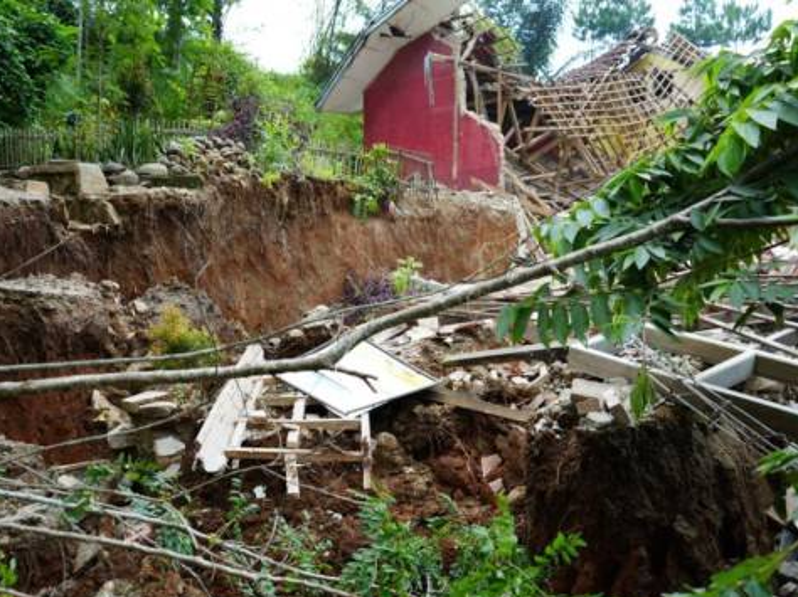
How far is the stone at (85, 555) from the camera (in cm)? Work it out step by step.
Edges: (80, 542), (80, 570)
True size: about 15.8 cm
Size in pixels = 570 - 542 = 28 px
Focal length: about 620 px
Depth = focal length * true size / size in pixels = 620 * 15.8 / 28 = 349.9 cm
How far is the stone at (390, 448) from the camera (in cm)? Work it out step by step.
Edges: (389, 432), (389, 469)
True size: about 33.3 cm
Size in pixels = 469 - 432 = 37 px
Depth = focal length * true size / size in pixels = 620 * 33.3 / 37 = 558.0 cm
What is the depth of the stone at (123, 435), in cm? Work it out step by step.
Edges: (106, 436), (136, 436)
True size: about 27.3 cm
Size in pixels = 136 - 106 = 30 px
Depth = focal length * true size / size in pixels = 620 * 27.3 / 30 = 564.2 cm
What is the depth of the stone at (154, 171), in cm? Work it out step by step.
Edges: (136, 171), (168, 169)
True size: about 40.5 cm
Size in pixels = sqrt((168 - 136)^2 + (171 - 169)^2) = 32 px
Depth = focal length * true size / size in pixels = 620 * 40.5 / 32 = 784.7 cm
